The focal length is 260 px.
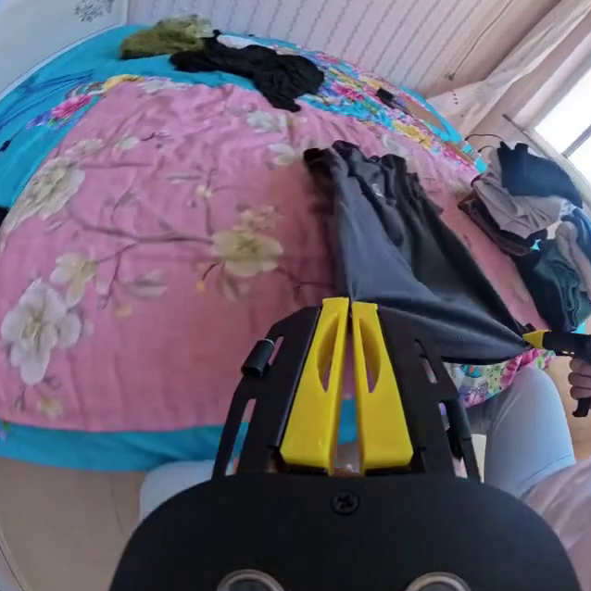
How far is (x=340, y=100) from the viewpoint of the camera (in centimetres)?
86.3

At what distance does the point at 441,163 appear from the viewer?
2.740 ft

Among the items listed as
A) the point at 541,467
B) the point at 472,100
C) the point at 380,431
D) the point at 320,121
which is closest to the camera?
the point at 380,431

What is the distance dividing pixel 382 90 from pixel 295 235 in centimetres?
125.7

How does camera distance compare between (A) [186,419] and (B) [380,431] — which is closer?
(B) [380,431]

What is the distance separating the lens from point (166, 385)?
265 mm

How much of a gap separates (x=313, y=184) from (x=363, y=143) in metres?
0.311

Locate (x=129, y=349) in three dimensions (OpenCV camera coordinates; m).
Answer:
(-0.190, 0.058, 0.265)

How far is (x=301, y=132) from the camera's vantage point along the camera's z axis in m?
0.591

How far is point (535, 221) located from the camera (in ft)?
1.664

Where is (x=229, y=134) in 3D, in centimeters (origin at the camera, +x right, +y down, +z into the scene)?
(-15.7, -33.9, 50.0)

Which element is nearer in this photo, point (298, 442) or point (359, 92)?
point (298, 442)

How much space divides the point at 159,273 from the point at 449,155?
4.223 feet

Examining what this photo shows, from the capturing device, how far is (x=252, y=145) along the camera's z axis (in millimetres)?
507

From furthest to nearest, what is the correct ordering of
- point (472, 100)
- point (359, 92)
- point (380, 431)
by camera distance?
point (472, 100), point (359, 92), point (380, 431)

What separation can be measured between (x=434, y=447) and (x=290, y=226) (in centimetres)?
38.9

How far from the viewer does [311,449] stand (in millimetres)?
62

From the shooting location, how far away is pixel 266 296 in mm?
348

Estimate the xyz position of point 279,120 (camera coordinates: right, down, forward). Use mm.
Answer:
(-62, -443, 588)

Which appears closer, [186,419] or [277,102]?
[186,419]

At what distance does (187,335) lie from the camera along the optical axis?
295 mm

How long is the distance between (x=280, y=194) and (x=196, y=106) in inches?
14.35

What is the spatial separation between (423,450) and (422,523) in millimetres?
22
